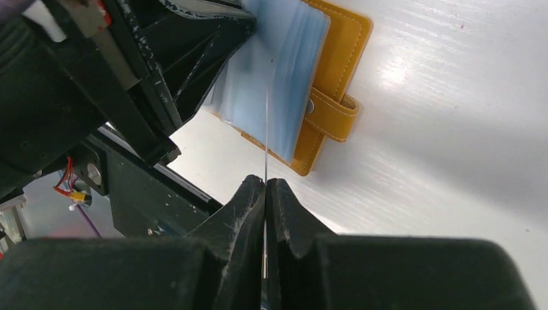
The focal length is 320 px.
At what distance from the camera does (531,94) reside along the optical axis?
138 millimetres

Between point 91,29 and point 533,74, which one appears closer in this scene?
point 91,29

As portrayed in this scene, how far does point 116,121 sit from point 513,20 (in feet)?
0.536

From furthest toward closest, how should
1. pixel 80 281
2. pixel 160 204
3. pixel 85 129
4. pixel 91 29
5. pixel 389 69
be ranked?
1. pixel 160 204
2. pixel 389 69
3. pixel 85 129
4. pixel 91 29
5. pixel 80 281

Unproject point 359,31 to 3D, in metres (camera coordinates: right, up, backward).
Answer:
(0.045, 0.064, -0.166)

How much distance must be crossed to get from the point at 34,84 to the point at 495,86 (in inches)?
7.10

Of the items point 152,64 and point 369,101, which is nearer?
point 152,64

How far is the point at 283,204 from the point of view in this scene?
10.5 cm

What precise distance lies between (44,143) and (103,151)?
29.9 centimetres

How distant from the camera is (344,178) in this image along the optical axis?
208 mm

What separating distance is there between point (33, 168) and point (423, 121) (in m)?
0.173

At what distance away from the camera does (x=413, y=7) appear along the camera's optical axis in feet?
0.492

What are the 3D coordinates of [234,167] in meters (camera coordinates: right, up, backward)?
(-0.032, -0.010, -0.263)

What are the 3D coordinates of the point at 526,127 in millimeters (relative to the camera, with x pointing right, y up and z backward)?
(112, 12, -143)

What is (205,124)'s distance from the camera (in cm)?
26.4

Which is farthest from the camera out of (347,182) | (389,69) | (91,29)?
(347,182)

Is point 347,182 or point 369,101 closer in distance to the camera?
point 369,101

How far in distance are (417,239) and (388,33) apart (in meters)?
0.150

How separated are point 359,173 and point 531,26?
0.356 feet

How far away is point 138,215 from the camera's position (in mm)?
392

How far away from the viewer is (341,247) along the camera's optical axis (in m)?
0.035

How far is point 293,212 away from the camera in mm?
98

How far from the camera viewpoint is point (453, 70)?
0.494 feet
